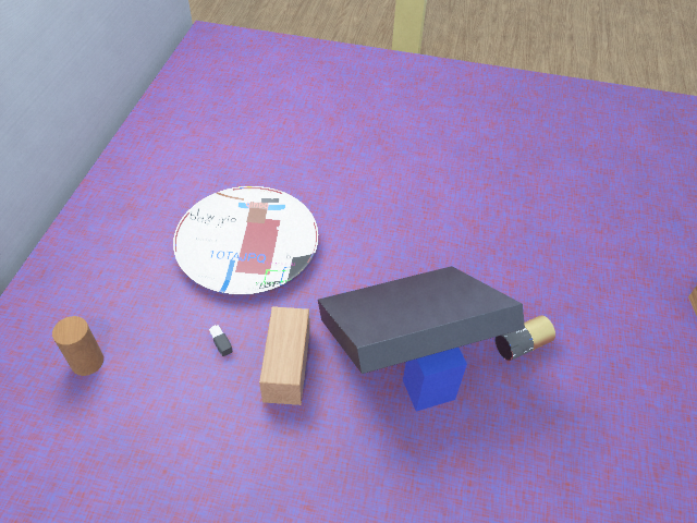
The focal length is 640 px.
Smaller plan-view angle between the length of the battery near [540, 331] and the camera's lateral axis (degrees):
27
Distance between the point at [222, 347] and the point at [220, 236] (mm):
176
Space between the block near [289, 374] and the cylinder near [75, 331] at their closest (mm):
186
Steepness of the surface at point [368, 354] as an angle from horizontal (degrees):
53
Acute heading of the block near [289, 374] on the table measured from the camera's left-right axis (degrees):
86
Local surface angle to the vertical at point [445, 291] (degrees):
53
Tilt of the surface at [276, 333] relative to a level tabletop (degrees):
0
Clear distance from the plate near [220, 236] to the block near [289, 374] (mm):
44
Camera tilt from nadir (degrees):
39
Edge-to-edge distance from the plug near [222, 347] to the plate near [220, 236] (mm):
42
